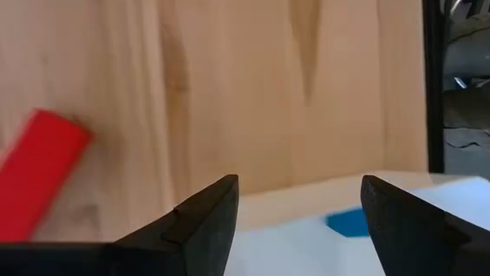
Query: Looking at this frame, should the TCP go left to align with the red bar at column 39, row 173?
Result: Yes.
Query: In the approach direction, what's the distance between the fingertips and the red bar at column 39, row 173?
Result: Approximately 0.040 m.
